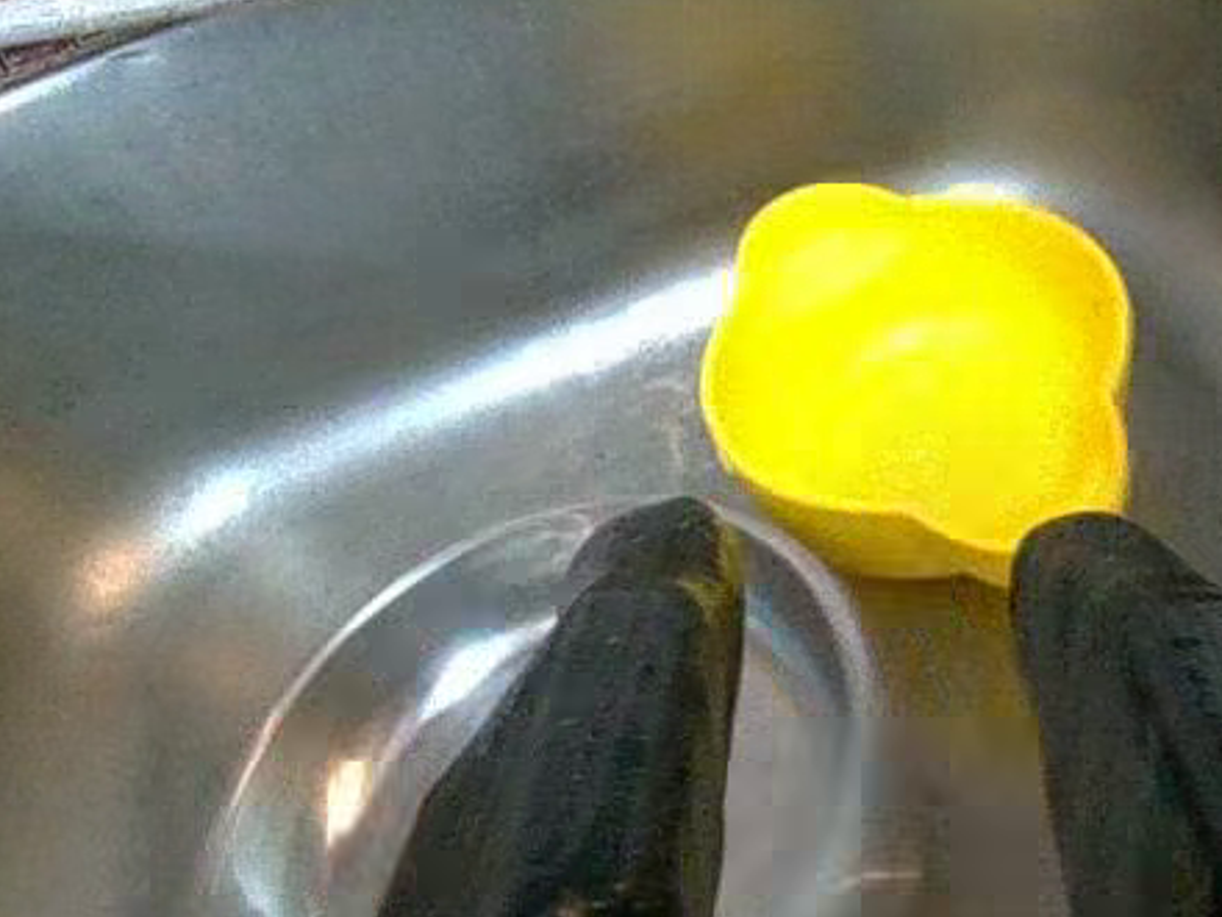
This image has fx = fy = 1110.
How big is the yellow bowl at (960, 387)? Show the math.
Physical size ≈ 10.3 cm
Opposite edges: (700, 369), (1127, 399)
Size in the image = sqrt((1127 - 700)^2 + (399 - 369)^2) = 428 px
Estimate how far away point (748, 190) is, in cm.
32.6
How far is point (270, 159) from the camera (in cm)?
28.6
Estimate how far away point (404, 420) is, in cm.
33.5
